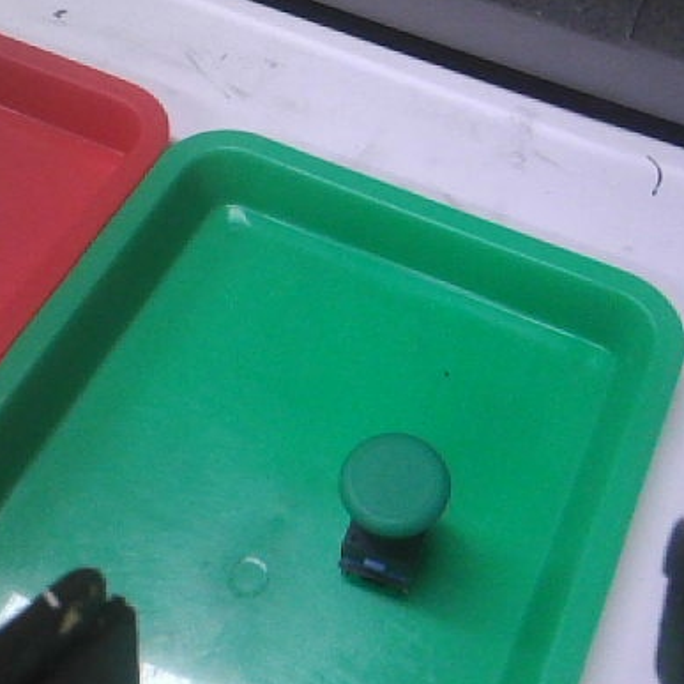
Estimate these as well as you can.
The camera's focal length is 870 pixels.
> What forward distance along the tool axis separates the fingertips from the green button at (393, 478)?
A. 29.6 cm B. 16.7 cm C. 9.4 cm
B
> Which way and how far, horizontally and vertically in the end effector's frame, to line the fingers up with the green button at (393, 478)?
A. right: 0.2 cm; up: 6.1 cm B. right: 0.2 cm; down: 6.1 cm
B
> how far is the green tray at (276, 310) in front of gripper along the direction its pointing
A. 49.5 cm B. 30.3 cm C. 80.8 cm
B
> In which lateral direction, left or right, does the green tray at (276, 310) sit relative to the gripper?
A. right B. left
B
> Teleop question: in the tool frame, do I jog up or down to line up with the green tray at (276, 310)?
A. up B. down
B
